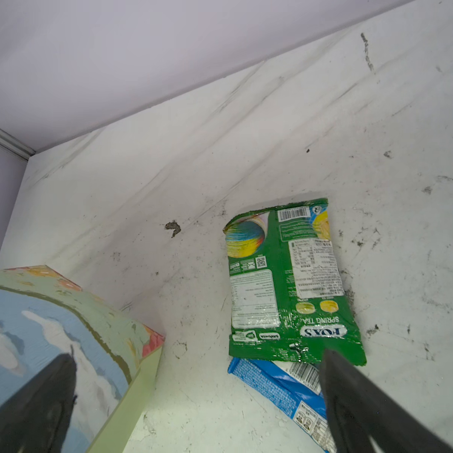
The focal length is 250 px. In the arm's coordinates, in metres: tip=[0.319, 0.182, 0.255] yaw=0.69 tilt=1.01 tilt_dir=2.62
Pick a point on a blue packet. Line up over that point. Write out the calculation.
Blue packet: at (287, 381)
Spot straight below the gripper: (294, 354)
Gap right in the image ≈ -0.012 m
Gap up in the image ≈ -0.024 m
Image right, in the arm's axes = (cos(yaw), sin(yaw)) = (cos(0.69), sin(0.69)) = (0.771, 0.637)
Image up, in the arm's axes = (-sin(yaw), cos(yaw)) = (-0.637, 0.771)
Move = gap right × image right + gap up × image up = -0.012 × (0.771, 0.637) + (-0.024) × (-0.637, 0.771) = (0.006, -0.026) m
New position = tip + move = (0.319, 0.182) + (0.006, -0.026) = (0.325, 0.156) m
Distance to move = √(0.006² + (-0.026)²) = 0.027 m
Lined up before moving (within 0.02 m)? 0.027 ≥ 0.02, so no
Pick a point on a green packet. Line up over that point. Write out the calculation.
Green packet: at (292, 318)
Spot straight below the gripper: (294, 354)
Gap right in the image ≈ 0.005 m
Gap up in the image ≈ 0.032 m
Image right, in the arm's axes = (cos(yaw), sin(yaw)) = (cos(0.69), sin(0.69)) = (0.771, 0.637)
Image up, in the arm's axes = (-sin(yaw), cos(yaw)) = (-0.637, 0.771)
Move = gap right × image right + gap up × image up = 0.005 × (0.771, 0.637) + 0.032 × (-0.637, 0.771) = (-0.017, 0.028) m
New position = tip + move = (0.319, 0.182) + (-0.017, 0.028) = (0.302, 0.210) m
Distance to move = √((-0.017)² + 0.028²) = 0.033 m
Lined up before moving (within 0.02 m)? 0.033 ≥ 0.02, so no
